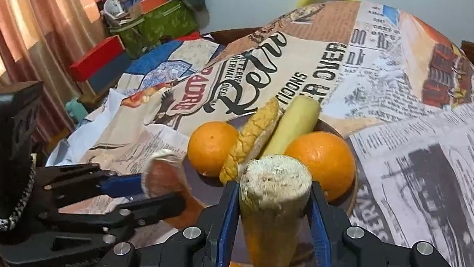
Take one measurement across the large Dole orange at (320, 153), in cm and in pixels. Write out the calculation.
Real size ≈ 6.0 cm
Edge pixels: (303, 135), (350, 186)
Size in pixels = √((350 - 303)² + (186 - 135)²) = 69 px
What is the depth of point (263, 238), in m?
0.12
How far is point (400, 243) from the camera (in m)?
0.17
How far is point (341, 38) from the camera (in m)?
0.46
